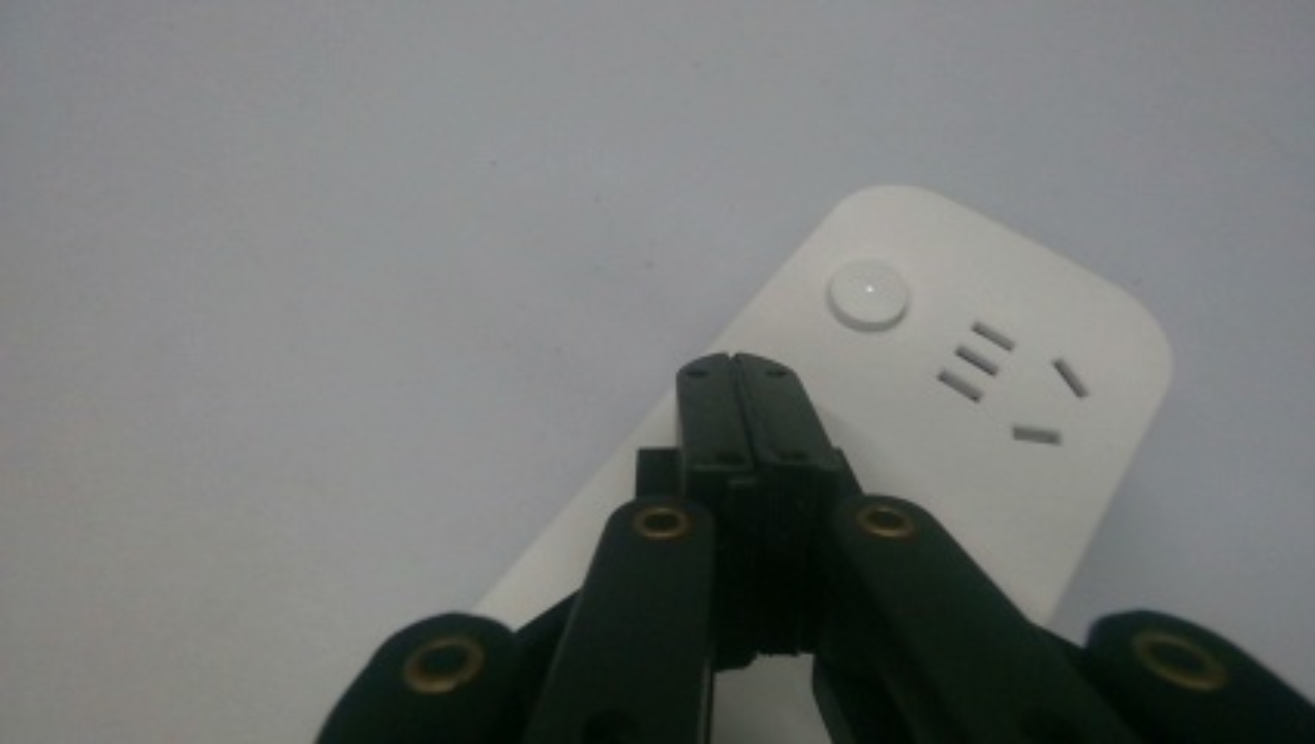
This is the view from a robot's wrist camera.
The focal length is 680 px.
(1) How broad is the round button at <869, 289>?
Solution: Somewhere near 1.4 cm.
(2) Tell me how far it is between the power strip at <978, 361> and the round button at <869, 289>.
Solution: I get 2.2 cm.
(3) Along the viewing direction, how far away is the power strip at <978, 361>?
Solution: It's 11.5 cm away.
